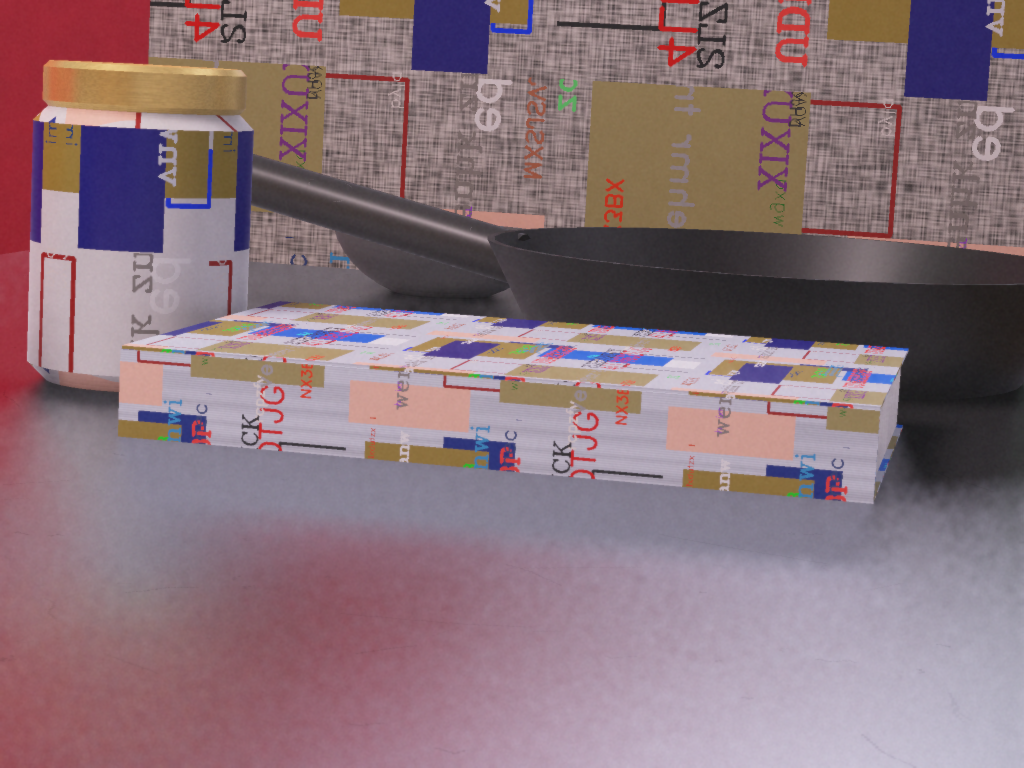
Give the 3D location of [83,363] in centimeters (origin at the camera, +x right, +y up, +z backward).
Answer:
(-14.1, 0.7, -77.7)

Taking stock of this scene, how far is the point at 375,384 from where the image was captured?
0.68 m

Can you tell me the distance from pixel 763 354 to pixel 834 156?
65.3cm

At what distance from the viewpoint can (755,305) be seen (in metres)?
0.84

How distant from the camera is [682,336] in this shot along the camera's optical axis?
0.79 meters

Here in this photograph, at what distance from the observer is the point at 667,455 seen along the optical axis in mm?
660

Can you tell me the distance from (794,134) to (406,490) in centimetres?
80.0

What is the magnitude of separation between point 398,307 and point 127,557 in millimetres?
567

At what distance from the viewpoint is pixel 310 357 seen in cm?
68.6

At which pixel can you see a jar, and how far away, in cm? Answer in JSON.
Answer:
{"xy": [134, 211], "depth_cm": 76.8}

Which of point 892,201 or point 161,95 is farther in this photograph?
point 892,201

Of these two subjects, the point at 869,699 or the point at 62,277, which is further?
the point at 62,277

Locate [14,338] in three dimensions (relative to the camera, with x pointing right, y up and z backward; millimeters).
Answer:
(-191, 17, -907)

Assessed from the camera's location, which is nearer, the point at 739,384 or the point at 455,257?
the point at 739,384

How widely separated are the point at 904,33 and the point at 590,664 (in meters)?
0.97

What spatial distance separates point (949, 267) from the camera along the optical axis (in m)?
1.02

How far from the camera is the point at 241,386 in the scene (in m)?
0.68

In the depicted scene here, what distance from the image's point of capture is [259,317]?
2.565 ft
